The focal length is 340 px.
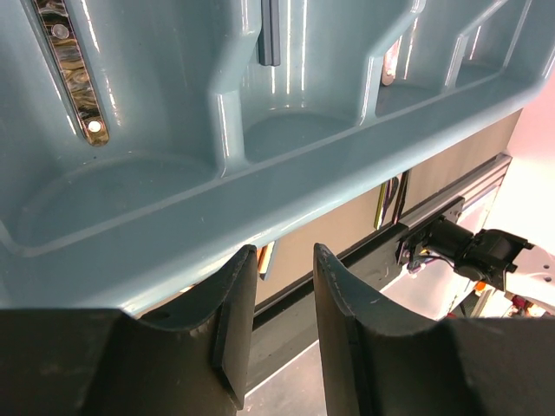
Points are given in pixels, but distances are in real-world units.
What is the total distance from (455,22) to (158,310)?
0.330 meters

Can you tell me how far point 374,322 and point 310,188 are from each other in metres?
0.140

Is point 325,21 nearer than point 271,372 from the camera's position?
Yes

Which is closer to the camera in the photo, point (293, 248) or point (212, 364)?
point (212, 364)

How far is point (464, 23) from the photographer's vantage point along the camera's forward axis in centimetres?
28.4

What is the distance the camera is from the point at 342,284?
0.097m

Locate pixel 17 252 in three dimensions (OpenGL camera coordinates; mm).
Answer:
(-112, -19, -141)

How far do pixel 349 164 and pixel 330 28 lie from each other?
9.6cm

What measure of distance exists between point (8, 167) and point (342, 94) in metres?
0.207

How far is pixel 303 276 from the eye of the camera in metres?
0.423

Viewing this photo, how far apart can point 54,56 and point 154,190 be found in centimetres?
7.7

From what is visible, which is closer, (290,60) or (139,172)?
(139,172)

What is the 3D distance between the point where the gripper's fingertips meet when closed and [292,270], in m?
0.255

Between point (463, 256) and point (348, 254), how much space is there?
211mm

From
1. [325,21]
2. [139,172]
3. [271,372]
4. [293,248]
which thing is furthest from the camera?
[271,372]

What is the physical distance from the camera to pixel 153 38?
0.170m

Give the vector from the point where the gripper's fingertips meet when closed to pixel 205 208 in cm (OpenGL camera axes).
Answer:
(-4.1, 1.9, -3.1)

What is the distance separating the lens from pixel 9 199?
0.149m

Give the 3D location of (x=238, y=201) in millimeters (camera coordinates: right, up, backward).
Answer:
(-24, 4, -187)

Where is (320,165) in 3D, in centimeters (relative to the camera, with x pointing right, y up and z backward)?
(2.5, 2.8, -21.9)

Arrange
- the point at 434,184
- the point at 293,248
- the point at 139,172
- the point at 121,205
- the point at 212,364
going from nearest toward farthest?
1. the point at 212,364
2. the point at 121,205
3. the point at 139,172
4. the point at 293,248
5. the point at 434,184

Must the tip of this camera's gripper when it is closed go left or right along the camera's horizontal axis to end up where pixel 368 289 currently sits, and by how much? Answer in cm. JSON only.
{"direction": "right", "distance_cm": 2.3}

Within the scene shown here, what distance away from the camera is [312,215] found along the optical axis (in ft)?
0.664

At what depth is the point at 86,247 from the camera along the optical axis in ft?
0.503

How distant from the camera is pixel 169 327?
0.041 meters

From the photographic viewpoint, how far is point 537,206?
750 millimetres

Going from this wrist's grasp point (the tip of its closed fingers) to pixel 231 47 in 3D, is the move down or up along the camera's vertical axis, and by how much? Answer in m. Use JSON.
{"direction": "up", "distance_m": 0.089}
